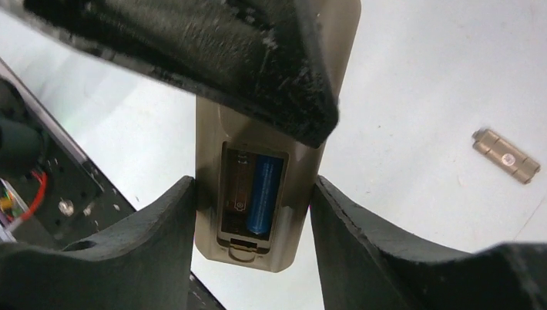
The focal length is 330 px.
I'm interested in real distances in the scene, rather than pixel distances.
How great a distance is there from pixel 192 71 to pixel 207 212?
0.221 feet

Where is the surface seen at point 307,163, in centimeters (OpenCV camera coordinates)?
(1.2, 0.3, 12.2)

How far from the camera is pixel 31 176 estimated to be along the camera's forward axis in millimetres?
348

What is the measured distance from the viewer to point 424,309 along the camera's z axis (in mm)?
58

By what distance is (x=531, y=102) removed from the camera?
1.082ft

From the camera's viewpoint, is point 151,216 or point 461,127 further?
point 461,127

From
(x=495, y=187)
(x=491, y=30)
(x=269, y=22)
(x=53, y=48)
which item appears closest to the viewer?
(x=269, y=22)

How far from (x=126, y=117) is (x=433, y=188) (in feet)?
1.079

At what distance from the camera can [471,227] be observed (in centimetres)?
31.8

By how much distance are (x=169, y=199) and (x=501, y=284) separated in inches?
3.71

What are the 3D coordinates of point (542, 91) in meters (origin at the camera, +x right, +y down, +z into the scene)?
(0.260, -0.062, 0.330)

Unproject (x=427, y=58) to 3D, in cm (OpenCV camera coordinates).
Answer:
(15.7, -9.9, 34.4)

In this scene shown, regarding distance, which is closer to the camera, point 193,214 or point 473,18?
point 193,214

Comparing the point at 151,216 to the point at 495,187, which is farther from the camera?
the point at 495,187

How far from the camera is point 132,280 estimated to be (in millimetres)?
68

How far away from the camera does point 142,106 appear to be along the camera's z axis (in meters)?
0.364

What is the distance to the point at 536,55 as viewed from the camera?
1.103ft

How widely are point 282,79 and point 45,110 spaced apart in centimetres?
39.9

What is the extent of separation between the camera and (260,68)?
88mm

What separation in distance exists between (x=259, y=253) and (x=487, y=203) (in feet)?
0.885

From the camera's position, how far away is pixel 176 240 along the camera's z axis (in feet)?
0.340

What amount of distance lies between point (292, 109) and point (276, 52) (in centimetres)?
1.6

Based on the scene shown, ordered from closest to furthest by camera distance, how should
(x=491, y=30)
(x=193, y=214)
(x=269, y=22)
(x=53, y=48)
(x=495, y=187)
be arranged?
(x=269, y=22), (x=193, y=214), (x=495, y=187), (x=491, y=30), (x=53, y=48)
